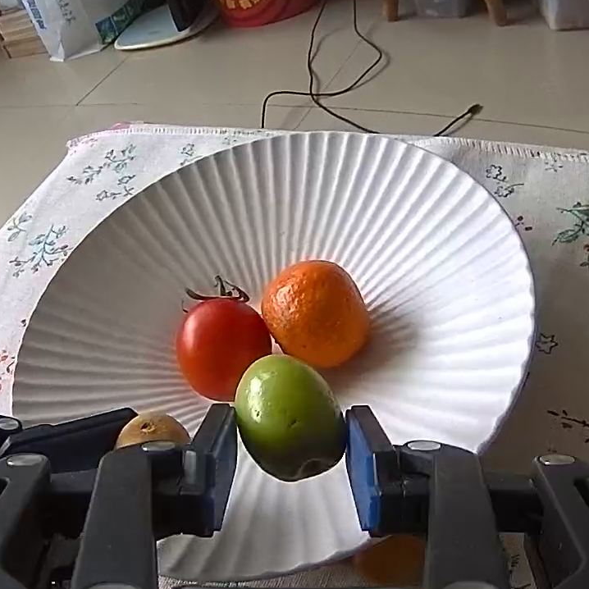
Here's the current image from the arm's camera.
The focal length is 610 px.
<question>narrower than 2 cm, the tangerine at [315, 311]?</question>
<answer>no</answer>
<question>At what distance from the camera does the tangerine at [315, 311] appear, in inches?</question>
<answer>8.6 in</answer>
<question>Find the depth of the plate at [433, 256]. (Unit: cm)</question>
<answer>23.8 cm</answer>
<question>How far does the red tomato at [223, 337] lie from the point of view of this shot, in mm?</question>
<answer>225 mm</answer>
